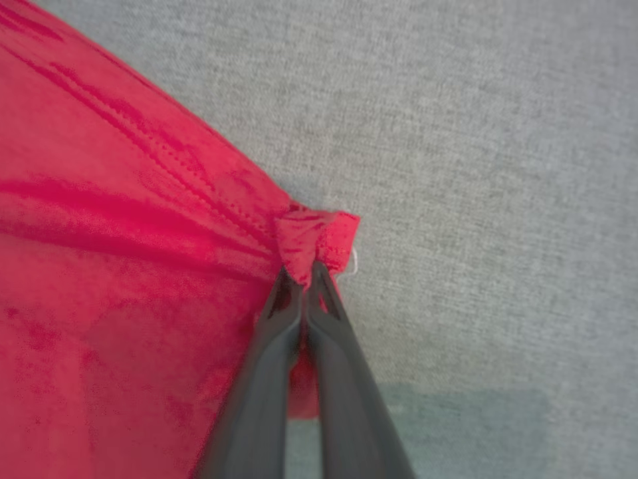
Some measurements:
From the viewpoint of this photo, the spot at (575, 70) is 11 cm away.
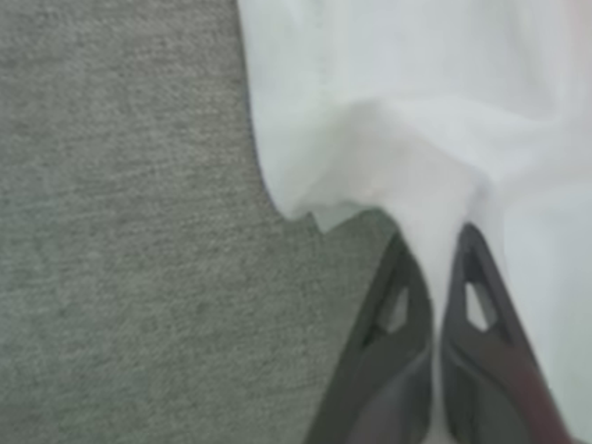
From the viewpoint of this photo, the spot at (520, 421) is 7 cm away.
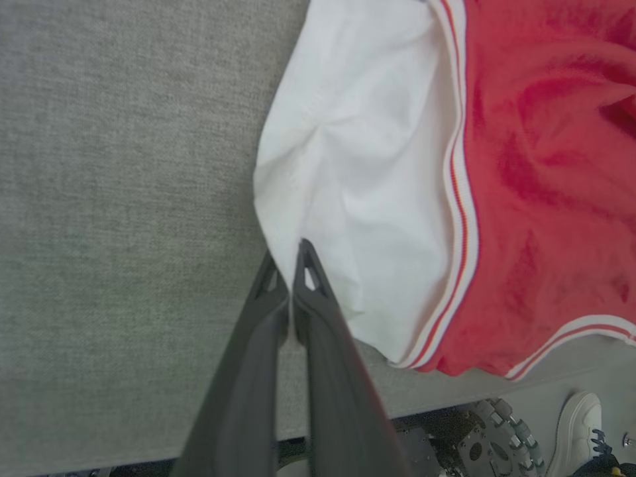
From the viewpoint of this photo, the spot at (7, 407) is 9 cm away.
